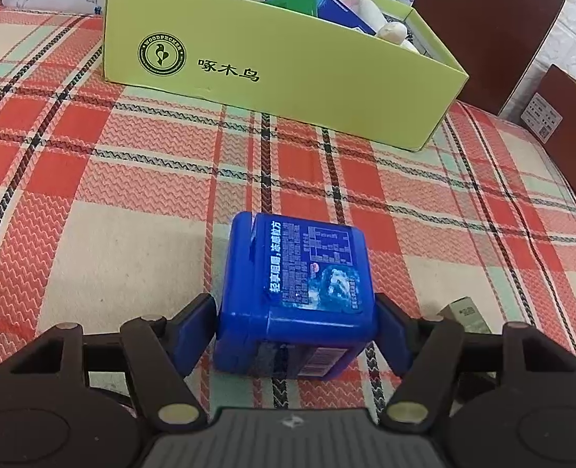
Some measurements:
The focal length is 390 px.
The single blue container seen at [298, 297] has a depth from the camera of 13.6cm.
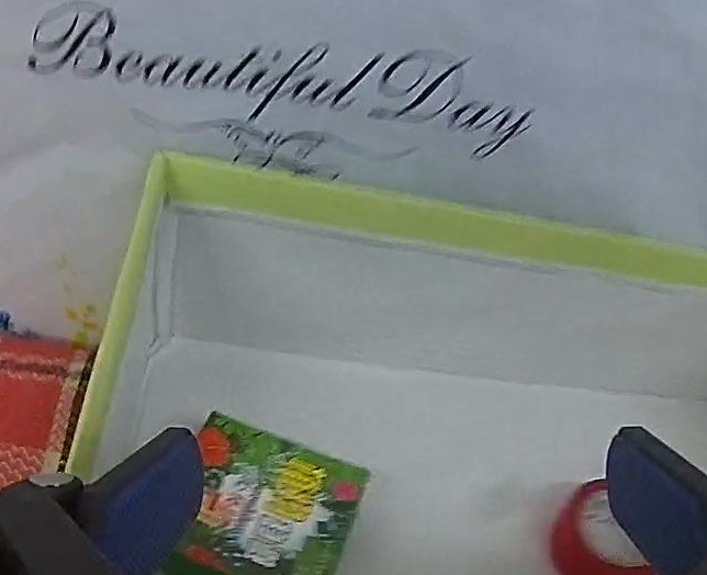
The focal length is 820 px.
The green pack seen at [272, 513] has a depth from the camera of 26.3cm.
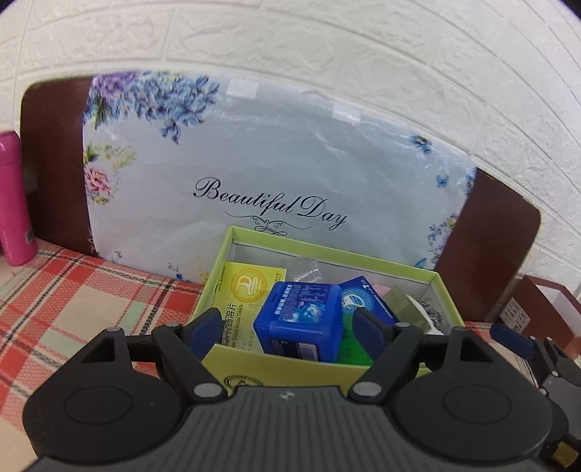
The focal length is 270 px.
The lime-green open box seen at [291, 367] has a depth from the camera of 18.3cm.
